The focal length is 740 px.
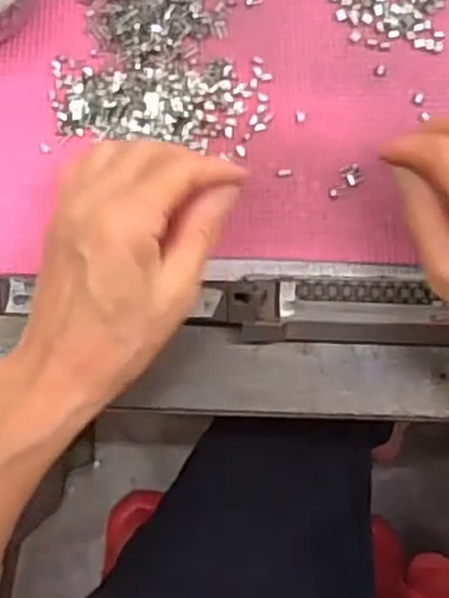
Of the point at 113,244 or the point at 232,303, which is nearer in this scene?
the point at 113,244

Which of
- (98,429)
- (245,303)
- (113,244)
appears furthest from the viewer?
(98,429)

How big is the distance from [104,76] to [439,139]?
0.631 feet

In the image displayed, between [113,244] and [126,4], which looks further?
[126,4]

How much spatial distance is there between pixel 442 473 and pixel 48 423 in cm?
84.6

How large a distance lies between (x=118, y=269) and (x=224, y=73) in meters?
0.160

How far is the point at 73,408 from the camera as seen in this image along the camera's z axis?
1.068ft

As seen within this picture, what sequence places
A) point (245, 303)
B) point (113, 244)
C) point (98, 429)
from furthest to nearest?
point (98, 429) > point (245, 303) > point (113, 244)

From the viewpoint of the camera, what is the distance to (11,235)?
0.400 meters

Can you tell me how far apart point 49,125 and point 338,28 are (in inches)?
7.00

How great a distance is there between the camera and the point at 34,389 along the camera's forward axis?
32.1 centimetres

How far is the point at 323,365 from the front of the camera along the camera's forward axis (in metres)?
0.402

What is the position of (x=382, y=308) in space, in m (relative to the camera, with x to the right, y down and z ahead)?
(0.082, 0.003, 0.388)

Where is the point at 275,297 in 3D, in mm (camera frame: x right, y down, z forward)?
(26, -2, 385)

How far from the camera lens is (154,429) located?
111.5 centimetres

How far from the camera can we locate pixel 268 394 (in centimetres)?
40.3

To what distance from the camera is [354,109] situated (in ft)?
1.345

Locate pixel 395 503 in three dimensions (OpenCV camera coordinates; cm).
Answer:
(23.3, 27.1, 105.6)

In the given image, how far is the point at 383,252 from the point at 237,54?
14.1cm

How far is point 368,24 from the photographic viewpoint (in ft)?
1.360

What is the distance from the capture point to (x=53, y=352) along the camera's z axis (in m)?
0.321

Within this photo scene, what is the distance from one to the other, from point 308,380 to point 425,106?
0.167 metres

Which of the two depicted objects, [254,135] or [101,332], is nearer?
[101,332]
